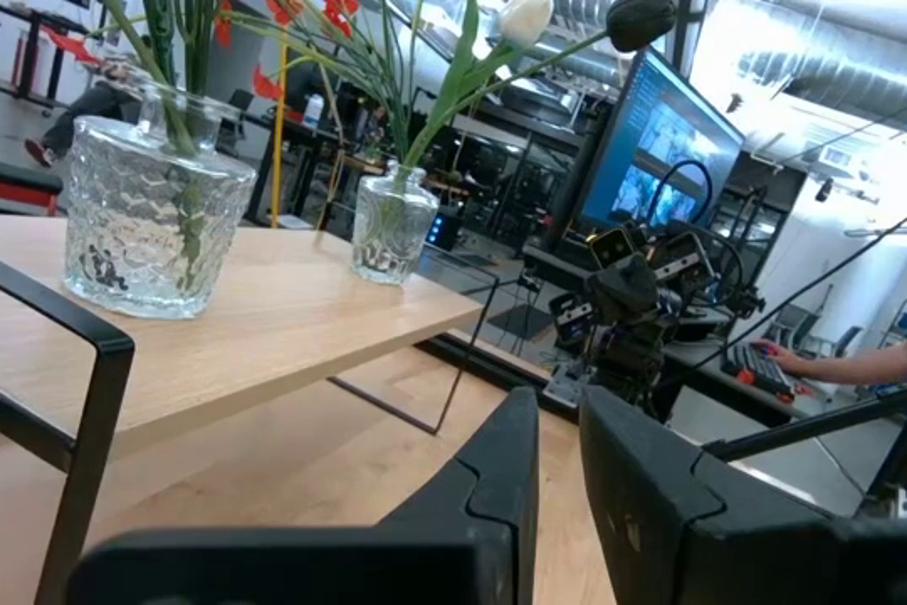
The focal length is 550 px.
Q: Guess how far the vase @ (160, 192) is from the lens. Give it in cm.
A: That's 24.1 cm.
